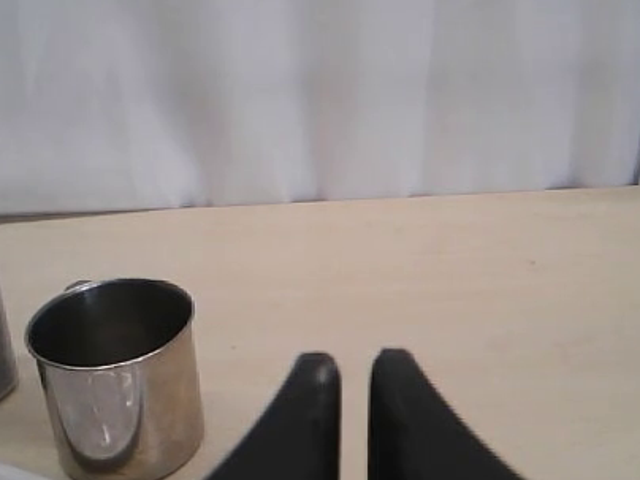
- In terms of distance from the camera, does the empty mug located at (x=119, y=385) exceed the point at (x=263, y=438)? Yes or no?
= yes
- How far is the point at (x=469, y=89) from where the picture was taken? Give it in inches. Roughly is fine. Leave out the unit.
= 27
- how far between the empty mug located at (x=119, y=385) and the point at (x=105, y=472)
Give it in inches. Roughly is fine. Leave out the unit.
= 2
- Taking 9 inches as the threshold, is the point at (x=105, y=472) beyond it from the camera? Yes or no?
= yes
- Is the point at (x=379, y=447) located more distant from the camera compared to the point at (x=281, y=78)? Yes or no?
= no
- From this vantage point, how far off is the point at (x=208, y=273)? Give it in inches. Roughly is fine. Leave out the unit.
= 24
- Distance from camera to the point at (x=474, y=246): does it exceed 12 inches? Yes or no?
= yes
